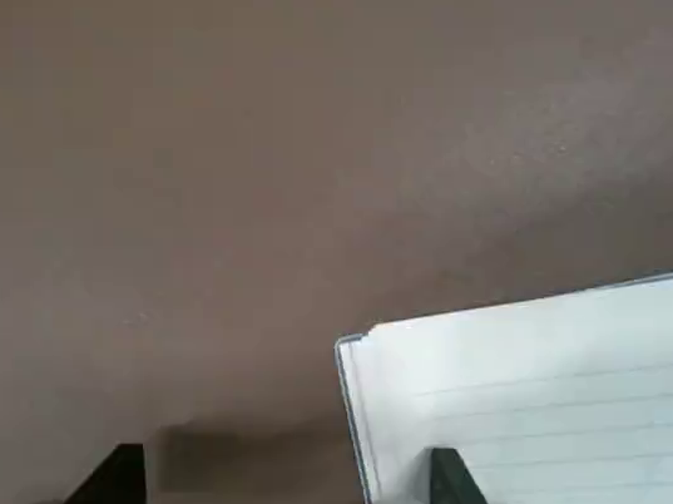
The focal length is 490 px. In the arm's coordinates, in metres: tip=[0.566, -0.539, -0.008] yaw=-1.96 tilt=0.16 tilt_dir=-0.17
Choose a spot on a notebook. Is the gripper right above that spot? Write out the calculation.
Notebook: pixel (573, 400)
Spot straight below the gripper: (289, 453)
Offset right in the image ~ 0.084 m
Offset up in the image ~ 0.019 m
Image right, in the arm's axes = (cos(yaw), sin(yaw)) = (cos(-1.96), sin(-1.96)) = (-0.379, -0.925)
Image up, in the arm's axes = (-sin(yaw), cos(yaw)) = (0.925, -0.379)
Move = offset right * image right + offset up * image up = 0.084 * (-0.379, -0.925) + 0.019 * (0.925, -0.379) = (-0.014, -0.085) m
Goal = tip + move = (0.566, -0.539) + (-0.014, -0.085) = (0.552, -0.624) m
Length of the move = sqrt((-0.014)**2 + (-0.085)**2) = 0.086 m
Lined up (within 0.02 m)? 0.086 >= 0.02, so no
